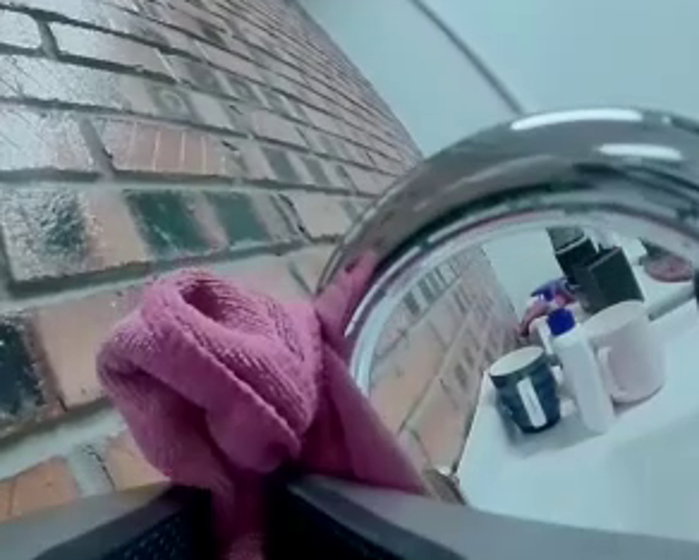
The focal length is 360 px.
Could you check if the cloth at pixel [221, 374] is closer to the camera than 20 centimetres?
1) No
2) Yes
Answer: 2
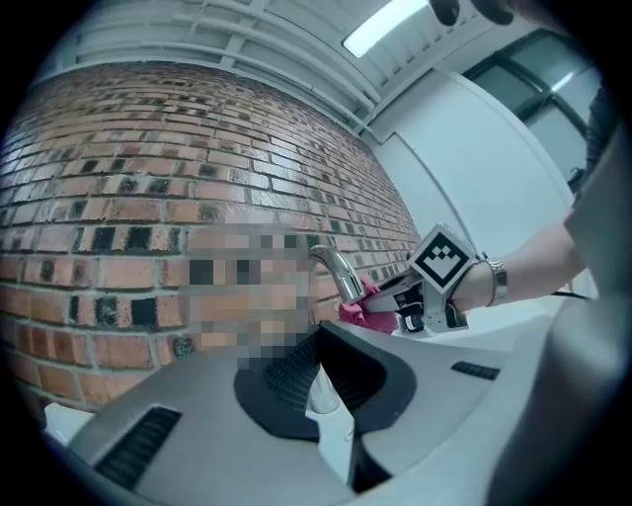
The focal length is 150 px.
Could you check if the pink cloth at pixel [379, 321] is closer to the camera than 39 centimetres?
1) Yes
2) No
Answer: 1
